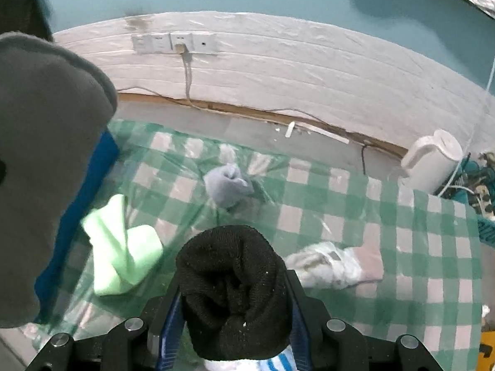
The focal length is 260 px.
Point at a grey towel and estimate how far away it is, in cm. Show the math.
Position in the image: (226, 184)
Edge pixels: (216, 167), (238, 201)
Size in pixels = √((238 - 216)² + (201 - 167)²) = 40 px
Physical size ≈ 4.9 cm
Depth = focal length × physical size / size in pixels = 260 × 4.9 / 40 = 31.9 cm
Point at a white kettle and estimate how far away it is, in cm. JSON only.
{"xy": [431, 160], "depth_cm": 57.4}
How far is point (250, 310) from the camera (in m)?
0.088
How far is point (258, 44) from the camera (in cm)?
66.4
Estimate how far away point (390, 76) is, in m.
0.587
